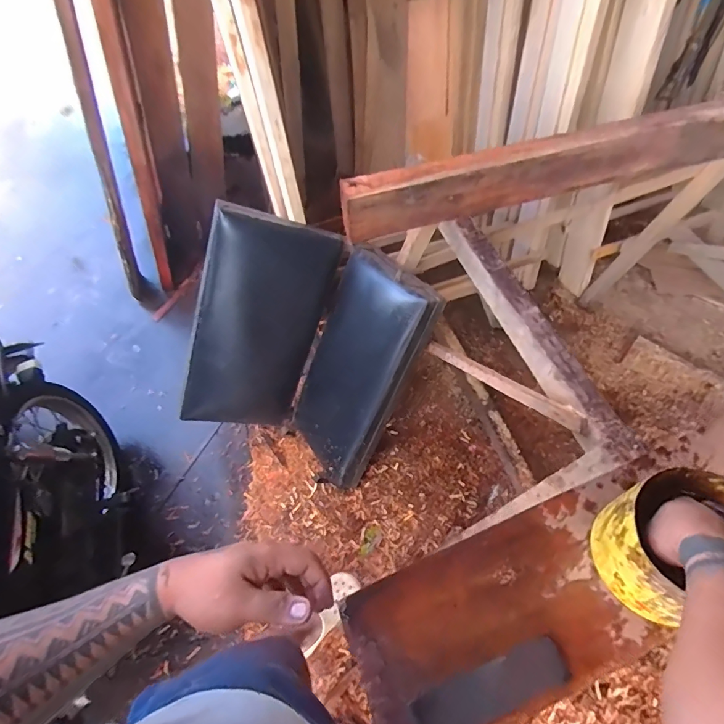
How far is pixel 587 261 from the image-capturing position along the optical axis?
1633 mm

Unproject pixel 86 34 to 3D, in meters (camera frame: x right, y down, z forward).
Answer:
(-0.777, -0.923, 1.187)

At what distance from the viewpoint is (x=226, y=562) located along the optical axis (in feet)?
1.22

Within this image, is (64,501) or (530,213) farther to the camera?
(530,213)

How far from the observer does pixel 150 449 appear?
4.938ft

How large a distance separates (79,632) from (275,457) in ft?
3.72

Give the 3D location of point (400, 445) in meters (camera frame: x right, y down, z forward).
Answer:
(0.134, 0.290, 1.461)

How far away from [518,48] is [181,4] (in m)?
1.07

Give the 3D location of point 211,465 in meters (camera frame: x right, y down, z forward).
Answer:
(-0.531, 0.366, 1.481)

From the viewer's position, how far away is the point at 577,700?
3.329 feet

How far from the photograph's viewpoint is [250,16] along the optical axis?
849 millimetres

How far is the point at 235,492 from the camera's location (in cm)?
144.1

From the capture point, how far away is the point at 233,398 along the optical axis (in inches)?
53.04

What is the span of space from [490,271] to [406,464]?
75.7 centimetres

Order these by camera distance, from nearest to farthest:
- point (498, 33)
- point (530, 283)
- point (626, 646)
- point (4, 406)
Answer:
point (626, 646) → point (4, 406) → point (498, 33) → point (530, 283)

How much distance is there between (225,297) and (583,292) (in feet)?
4.57

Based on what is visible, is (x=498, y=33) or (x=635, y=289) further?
(x=635, y=289)

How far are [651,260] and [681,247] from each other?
0.613 feet

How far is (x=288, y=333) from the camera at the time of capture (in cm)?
128.6

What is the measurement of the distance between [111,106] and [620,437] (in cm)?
164.3

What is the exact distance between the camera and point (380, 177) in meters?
0.93

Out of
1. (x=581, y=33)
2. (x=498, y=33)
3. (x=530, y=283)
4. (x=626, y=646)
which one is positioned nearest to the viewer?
(x=626, y=646)
